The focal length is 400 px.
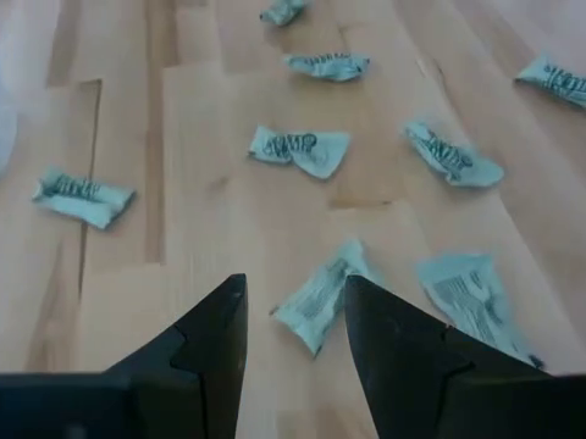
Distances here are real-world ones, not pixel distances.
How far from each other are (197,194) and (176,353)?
6.44 inches

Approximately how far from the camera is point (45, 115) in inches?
10.00

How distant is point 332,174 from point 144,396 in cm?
19.4

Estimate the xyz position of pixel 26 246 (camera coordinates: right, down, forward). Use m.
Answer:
(-0.145, 0.015, 0.202)

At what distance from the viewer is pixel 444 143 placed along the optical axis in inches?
8.74

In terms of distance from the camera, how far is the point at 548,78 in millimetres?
249

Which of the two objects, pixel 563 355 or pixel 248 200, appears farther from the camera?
pixel 248 200

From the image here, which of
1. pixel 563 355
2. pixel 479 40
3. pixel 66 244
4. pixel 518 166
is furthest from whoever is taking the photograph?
pixel 479 40

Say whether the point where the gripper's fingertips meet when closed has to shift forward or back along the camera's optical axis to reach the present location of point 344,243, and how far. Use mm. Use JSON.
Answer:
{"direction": "forward", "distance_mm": 91}

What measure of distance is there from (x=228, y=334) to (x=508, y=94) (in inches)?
9.78

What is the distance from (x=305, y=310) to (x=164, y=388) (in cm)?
13.4

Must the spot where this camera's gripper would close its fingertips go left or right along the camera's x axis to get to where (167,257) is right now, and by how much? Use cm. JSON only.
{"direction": "left", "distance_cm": 6.5}

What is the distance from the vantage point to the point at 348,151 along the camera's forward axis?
0.231 metres

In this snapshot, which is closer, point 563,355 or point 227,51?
point 563,355

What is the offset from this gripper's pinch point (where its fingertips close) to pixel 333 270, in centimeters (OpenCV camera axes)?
(1.8, 0.4, 7.8)

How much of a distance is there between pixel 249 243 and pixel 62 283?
3.83 inches

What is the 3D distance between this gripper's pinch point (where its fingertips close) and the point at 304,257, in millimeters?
87

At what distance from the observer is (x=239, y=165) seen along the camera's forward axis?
228 millimetres

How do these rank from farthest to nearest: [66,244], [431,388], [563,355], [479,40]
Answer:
1. [479,40]
2. [66,244]
3. [563,355]
4. [431,388]

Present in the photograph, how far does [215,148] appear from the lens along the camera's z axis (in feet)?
0.771

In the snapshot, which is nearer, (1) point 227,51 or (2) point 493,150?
(2) point 493,150

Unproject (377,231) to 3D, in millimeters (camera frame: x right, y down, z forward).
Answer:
(42, 6, 204)

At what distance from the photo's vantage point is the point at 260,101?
0.835 feet

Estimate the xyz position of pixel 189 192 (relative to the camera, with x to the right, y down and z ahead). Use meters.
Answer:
(-0.058, -0.015, 0.219)

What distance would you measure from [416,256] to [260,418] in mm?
104

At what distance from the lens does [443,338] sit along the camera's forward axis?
7.1 centimetres

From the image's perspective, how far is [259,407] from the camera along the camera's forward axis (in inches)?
6.38
